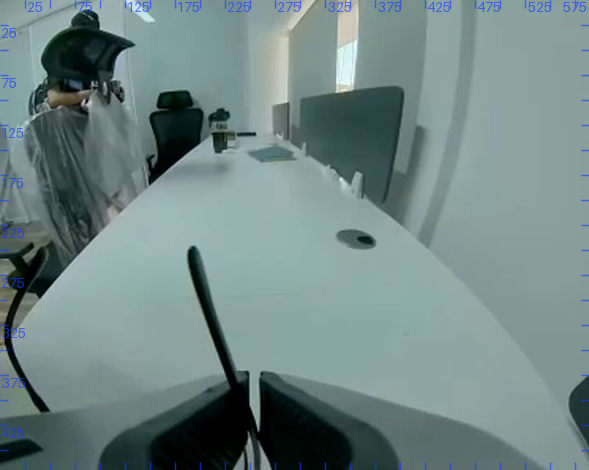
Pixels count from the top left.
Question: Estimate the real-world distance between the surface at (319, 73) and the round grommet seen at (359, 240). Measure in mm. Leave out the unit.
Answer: 1370

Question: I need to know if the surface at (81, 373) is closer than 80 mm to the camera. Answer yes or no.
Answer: no

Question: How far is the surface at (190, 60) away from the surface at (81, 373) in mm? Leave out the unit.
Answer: 2554

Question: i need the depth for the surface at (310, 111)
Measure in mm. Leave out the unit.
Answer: 941

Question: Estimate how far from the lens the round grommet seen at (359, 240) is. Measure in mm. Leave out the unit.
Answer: 419

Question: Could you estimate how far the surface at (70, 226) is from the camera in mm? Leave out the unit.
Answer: 531

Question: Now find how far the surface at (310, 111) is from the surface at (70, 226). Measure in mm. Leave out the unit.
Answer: 972

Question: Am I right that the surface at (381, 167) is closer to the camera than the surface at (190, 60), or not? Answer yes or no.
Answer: yes

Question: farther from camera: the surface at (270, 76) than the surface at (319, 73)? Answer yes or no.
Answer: yes

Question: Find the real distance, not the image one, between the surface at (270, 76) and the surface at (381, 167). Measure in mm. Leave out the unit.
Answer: 2110

